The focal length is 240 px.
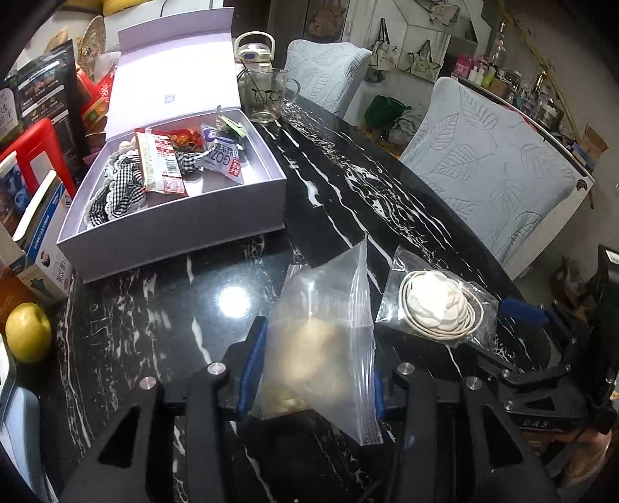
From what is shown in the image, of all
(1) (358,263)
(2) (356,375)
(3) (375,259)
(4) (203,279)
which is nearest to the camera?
(2) (356,375)

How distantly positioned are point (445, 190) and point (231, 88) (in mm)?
523

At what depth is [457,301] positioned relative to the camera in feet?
0.627

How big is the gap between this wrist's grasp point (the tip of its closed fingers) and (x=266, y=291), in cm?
7.0

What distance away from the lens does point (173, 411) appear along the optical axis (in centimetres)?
6.2

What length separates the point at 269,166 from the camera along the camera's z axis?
0.751 ft

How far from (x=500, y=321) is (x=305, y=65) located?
0.889 metres

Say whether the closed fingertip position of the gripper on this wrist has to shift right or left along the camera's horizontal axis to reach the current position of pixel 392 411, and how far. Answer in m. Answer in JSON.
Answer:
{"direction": "right", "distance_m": 0.028}

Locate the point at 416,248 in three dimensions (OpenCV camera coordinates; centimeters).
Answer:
(12.0, -1.4, 24.6)

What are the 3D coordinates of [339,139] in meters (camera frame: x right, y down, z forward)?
(0.059, -0.226, 0.398)

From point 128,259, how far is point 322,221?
0.200 m

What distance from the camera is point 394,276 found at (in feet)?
0.716

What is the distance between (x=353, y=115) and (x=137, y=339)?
236.7cm

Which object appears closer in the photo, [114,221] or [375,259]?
[114,221]

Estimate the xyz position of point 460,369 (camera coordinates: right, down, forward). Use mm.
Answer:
(137, 97, 164)

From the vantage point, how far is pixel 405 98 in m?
1.747

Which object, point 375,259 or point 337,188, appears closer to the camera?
point 375,259

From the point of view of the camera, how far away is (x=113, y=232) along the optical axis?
0.145m

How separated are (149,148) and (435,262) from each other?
36.8 centimetres

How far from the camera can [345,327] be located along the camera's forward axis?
99 millimetres

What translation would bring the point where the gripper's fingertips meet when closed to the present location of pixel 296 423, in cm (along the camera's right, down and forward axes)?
(-0.8, 7.3, 0.1)

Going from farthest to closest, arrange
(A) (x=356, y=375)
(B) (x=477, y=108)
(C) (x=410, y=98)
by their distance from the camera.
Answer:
(C) (x=410, y=98)
(B) (x=477, y=108)
(A) (x=356, y=375)

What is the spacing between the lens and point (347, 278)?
114 millimetres

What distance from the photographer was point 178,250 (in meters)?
0.195

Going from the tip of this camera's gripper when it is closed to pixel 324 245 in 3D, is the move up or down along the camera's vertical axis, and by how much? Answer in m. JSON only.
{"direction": "up", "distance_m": 0.051}

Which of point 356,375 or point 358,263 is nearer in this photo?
point 356,375

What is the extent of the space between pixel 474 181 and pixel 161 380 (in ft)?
2.160
